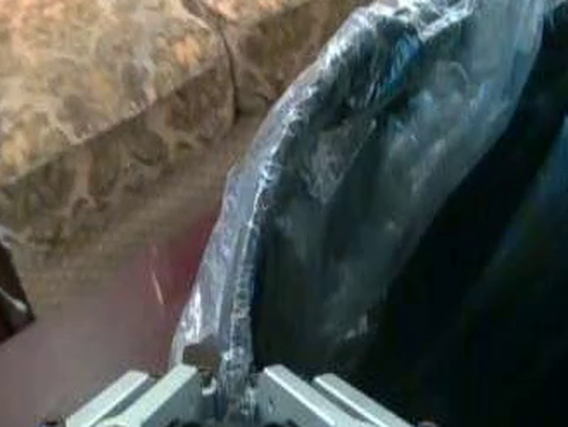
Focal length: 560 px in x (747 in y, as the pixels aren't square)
If you stretched a string from pixel (56, 31) straight to pixel (133, 106), how long would it be?
A: 19.1cm
B: 28.1cm
C: 41.4cm
D: 60.9cm
Answer: B
Give the depth of pixel (487, 125) relative to the camera.
A: 6.0cm
B: 9.9cm
C: 27.0cm
D: 16.3cm
Answer: C
So how far away from us is pixel (430, 49) in this picture?
A: 10.6cm
B: 26.4cm
C: 16.7cm
D: 41.7cm
Answer: B
Not the pixel distance, the real one: how far is pixel (109, 130) from pixel (254, 95)?
A: 7.4cm
B: 15.6cm
C: 32.9cm
D: 3.5cm
Answer: C
I need to know which of pixel (109, 130) and pixel (254, 95) is farther from the camera.
A: pixel (254, 95)
B: pixel (109, 130)
Answer: A
